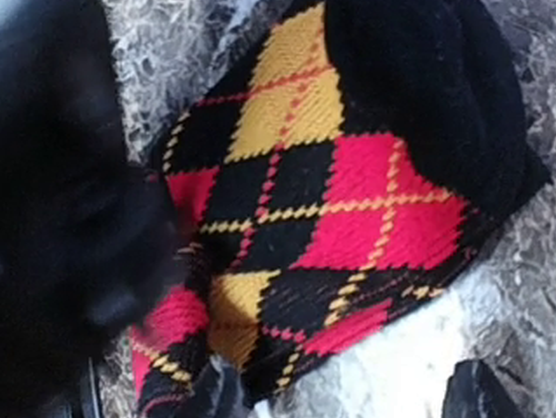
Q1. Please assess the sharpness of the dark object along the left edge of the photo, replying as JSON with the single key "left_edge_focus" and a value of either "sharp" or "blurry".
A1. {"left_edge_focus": "blurry"}

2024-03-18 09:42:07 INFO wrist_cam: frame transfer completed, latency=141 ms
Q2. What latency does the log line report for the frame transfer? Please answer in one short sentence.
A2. The reported latency is 141 ms.

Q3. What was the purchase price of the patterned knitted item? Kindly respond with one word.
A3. Unknown

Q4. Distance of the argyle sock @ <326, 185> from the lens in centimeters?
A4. around 13.6 cm

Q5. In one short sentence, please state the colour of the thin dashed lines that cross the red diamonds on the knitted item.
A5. The thin dashed lines crossing the red diamonds are yellow.

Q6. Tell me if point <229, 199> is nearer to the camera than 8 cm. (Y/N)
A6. N

